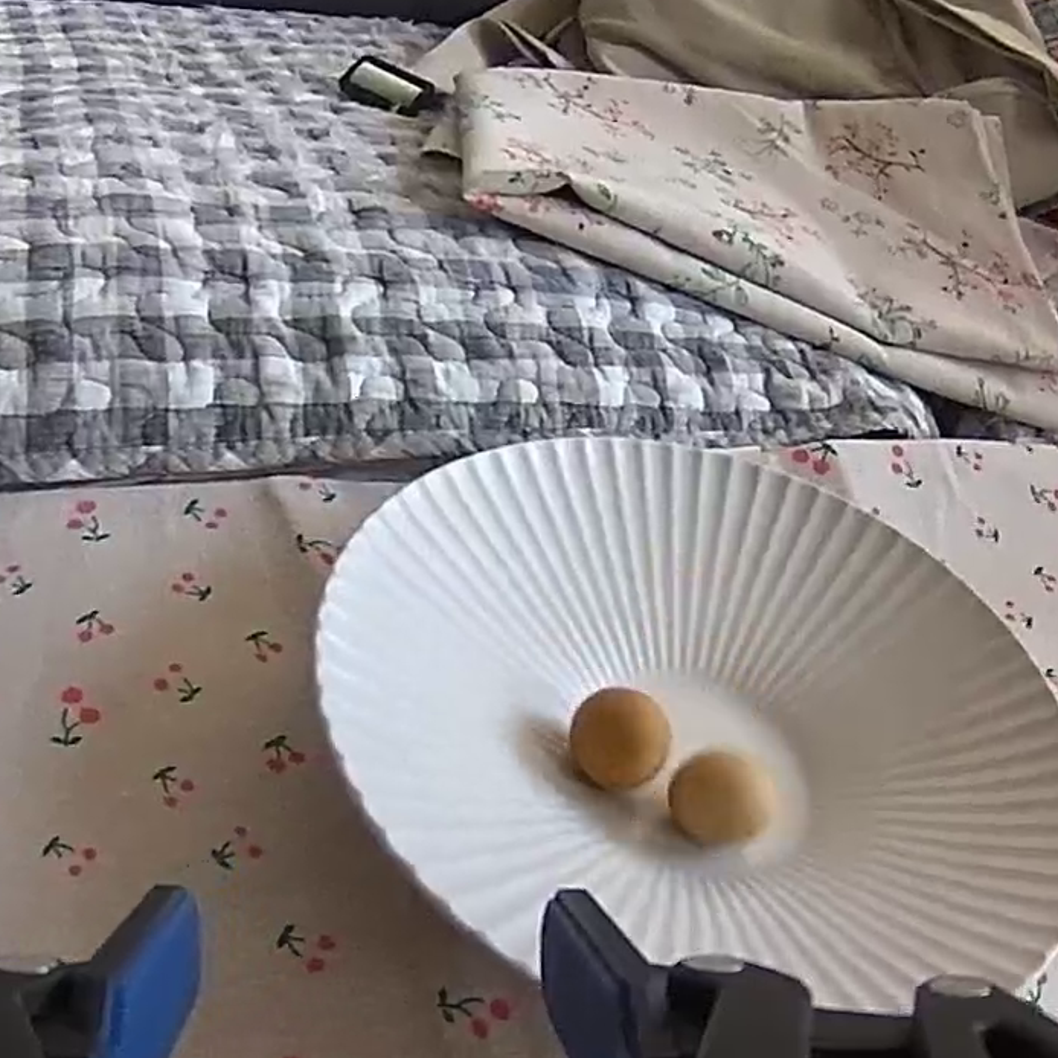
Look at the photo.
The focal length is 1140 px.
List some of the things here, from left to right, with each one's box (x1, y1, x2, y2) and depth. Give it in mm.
small wooden ball: [569, 686, 671, 790], 292 mm
small wooden ball: [668, 750, 774, 846], 282 mm

